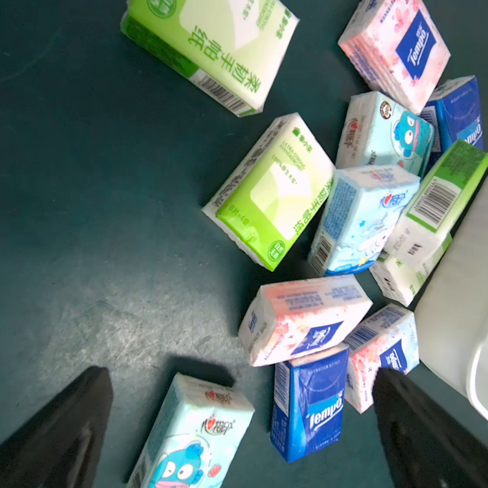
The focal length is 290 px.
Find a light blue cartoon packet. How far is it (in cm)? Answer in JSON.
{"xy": [191, 434], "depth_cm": 16.6}
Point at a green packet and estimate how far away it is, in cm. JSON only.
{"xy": [210, 34], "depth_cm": 13.4}
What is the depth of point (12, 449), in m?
0.064
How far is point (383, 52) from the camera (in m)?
0.182
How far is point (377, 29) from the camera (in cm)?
17.7
